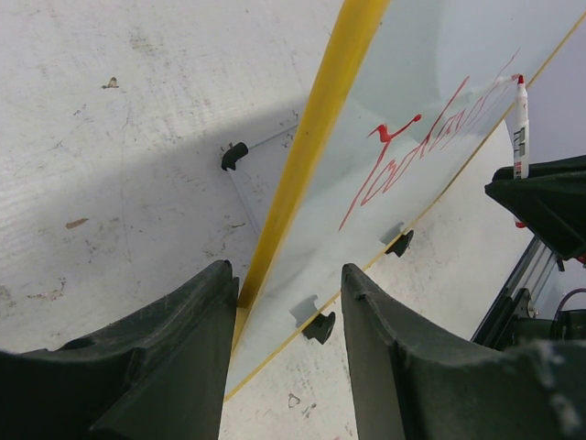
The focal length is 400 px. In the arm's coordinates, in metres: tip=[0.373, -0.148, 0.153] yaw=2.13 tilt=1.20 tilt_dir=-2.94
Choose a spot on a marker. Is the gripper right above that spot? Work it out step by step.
Marker: at (524, 124)
Where the gripper would land: (286, 270)
Gap right in the picture ≈ 0.200 m
Gap up in the picture ≈ 0.113 m
Picture right, in the arm's axes = (cos(yaw), sin(yaw)) = (cos(2.13), sin(2.13)) = (-0.531, 0.848)
Picture up, in the arm's axes = (-sin(yaw), cos(yaw)) = (-0.848, -0.531)
Move = gap right × picture right + gap up × picture up = 0.200 × (-0.531, 0.848) + 0.113 × (-0.848, -0.531) = (-0.202, 0.110) m
Goal = tip + move = (0.373, -0.148) + (-0.202, 0.110) = (0.171, -0.038) m
Length of the move = √((-0.202)² + 0.110²) = 0.230 m
Lined up (within 0.02 m)? 0.230 ≥ 0.02, so no
